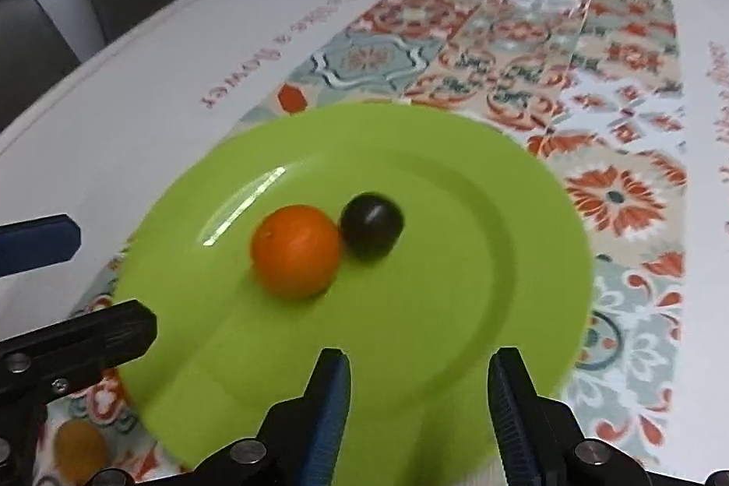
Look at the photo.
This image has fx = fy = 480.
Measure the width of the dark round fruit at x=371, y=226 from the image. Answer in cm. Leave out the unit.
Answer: 2.7
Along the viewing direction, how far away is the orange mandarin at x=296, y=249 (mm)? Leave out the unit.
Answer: 193
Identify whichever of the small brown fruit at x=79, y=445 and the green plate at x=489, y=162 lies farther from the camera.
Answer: green plate
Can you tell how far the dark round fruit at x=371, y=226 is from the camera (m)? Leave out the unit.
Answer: 0.204
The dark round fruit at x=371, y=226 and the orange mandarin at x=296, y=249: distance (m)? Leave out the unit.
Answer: 0.034
